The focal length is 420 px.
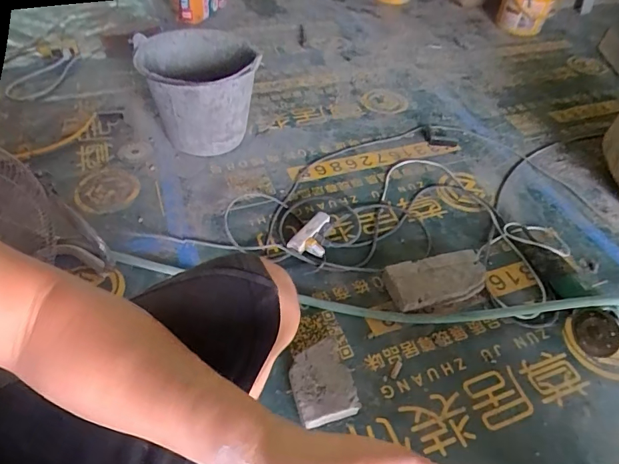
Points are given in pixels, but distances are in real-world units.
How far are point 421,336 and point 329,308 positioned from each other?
0.195m

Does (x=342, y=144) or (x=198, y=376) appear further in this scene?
(x=342, y=144)

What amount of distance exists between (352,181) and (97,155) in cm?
67.0

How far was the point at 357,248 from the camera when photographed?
39.51 inches

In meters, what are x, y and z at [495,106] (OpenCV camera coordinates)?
(0.711, -0.480, 1.615)

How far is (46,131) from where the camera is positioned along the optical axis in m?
1.158

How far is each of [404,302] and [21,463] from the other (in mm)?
704

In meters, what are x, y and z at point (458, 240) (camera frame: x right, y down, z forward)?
(0.363, 0.020, 1.032)

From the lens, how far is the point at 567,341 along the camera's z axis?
86.9cm

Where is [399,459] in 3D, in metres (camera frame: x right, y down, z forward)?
(0.051, 0.129, 0.239)

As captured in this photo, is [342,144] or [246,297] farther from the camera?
[342,144]

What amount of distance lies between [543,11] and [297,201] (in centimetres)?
217.8

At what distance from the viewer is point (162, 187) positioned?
1.061 m

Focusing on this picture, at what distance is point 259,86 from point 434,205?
0.654 metres

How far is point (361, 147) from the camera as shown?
122.6 cm

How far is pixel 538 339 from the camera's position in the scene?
2.890 feet

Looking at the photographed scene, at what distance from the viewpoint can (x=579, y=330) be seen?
0.858m

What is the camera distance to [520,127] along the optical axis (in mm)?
1457

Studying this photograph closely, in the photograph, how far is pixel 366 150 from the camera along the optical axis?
1.234m

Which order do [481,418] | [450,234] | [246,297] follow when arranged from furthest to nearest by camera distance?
[450,234] → [481,418] → [246,297]

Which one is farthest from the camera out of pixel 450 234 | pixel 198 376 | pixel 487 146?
pixel 487 146

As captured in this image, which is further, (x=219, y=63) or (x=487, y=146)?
(x=487, y=146)

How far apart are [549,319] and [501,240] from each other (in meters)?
0.237
